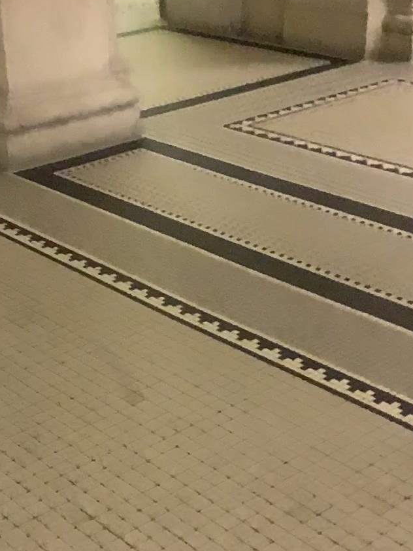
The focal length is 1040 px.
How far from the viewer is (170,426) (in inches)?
96.7

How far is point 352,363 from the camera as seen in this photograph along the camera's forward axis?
273cm

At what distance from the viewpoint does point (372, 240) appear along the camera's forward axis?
3517 mm

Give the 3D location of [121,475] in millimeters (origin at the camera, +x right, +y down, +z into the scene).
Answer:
(-187, 443, 2267)

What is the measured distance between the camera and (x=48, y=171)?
4256mm

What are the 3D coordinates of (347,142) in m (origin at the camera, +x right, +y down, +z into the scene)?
(0.60, -0.56, 4.52)

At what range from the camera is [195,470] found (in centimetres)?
229

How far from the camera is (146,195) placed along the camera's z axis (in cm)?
397

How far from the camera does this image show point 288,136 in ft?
15.1

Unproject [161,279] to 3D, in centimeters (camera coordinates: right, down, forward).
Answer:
(-14, 1, 327)

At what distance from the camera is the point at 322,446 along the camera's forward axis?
237 centimetres

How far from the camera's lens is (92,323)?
9.76 feet
